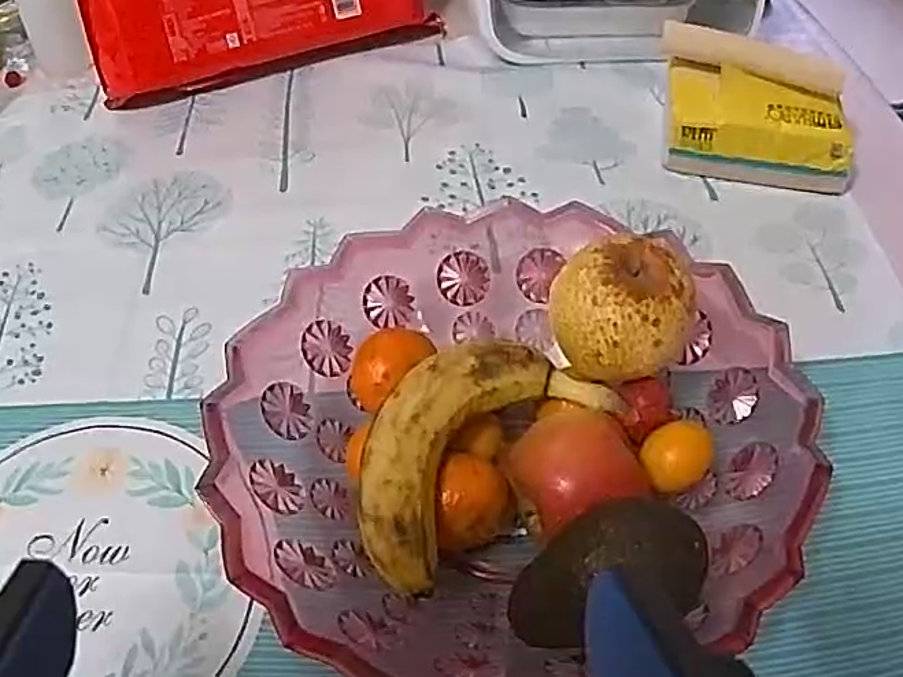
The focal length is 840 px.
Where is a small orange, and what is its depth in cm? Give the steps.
Location: (392, 352)
Endpoints: (351, 395), (416, 330)
Span in the image = sqrt((416 - 351)**2 + (395 - 330)**2) = 92 px
True span ~ 4.5 cm
Depth = focal length * true span / span in the image = 840 * 4.5 / 92 = 41.1 cm
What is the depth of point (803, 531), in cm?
28.9
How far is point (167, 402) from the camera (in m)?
0.473
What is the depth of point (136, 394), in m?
0.480
